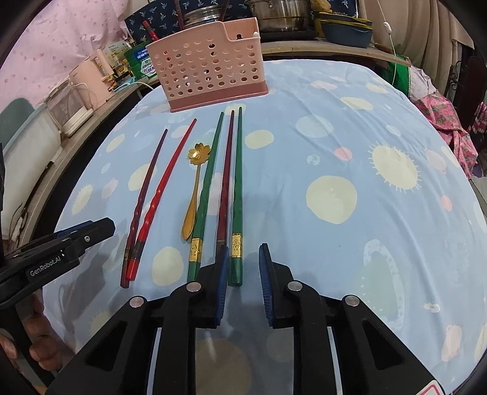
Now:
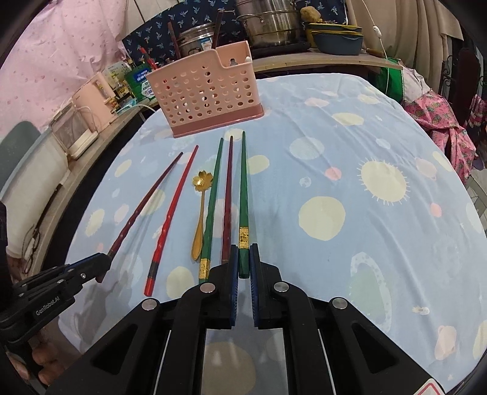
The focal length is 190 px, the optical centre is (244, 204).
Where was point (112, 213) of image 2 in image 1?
[100, 188]
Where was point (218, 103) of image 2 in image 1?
[220, 77]
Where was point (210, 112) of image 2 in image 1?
[212, 86]
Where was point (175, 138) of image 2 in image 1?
[172, 112]
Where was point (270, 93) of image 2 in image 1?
[275, 73]
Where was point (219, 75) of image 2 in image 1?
[224, 48]
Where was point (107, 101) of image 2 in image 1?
[105, 79]
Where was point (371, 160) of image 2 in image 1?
[382, 144]
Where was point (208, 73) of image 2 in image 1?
[212, 45]
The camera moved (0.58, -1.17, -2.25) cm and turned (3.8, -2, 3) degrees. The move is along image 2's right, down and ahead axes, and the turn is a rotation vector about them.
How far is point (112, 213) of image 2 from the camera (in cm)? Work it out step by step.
Same point in image 1: (100, 188)
Lens distortion: too large to triangulate
Estimated depth ≈ 26.1 cm
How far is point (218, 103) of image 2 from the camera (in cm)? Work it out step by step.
Same point in image 1: (220, 77)
Lens distortion: too large to triangulate
Estimated depth ≈ 29.4 cm
